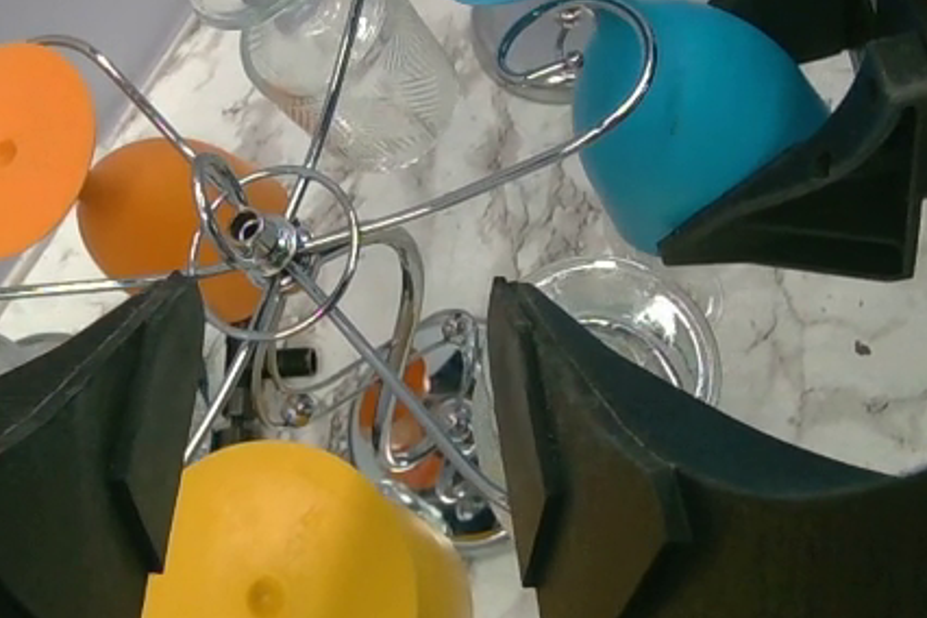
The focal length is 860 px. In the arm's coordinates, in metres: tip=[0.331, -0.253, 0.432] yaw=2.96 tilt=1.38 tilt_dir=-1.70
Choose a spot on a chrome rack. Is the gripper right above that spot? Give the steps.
Chrome rack: pixel (262, 240)
Going straight down, the gripper lands at: (553, 552)
Error right in the picture ≈ -0.048 m
Error up in the picture ≈ 0.052 m
Picture right, in the arm's axes = (cos(yaw), sin(yaw)) = (cos(2.96), sin(2.96)) = (-0.984, 0.181)
Picture up, in the arm's axes = (-sin(yaw), cos(yaw)) = (-0.181, -0.984)
Move = error right * picture right + error up * picture up = -0.048 * (-0.984, 0.181) + 0.052 * (-0.181, -0.984) = (0.038, -0.060) m
New position = tip + move = (0.331, -0.253) + (0.038, -0.060) = (0.369, -0.313) m
Length of the move = sqrt(0.038^2 + (-0.060)^2) = 0.071 m
Lined up (within 0.02 m)? 0.071 >= 0.02, so no
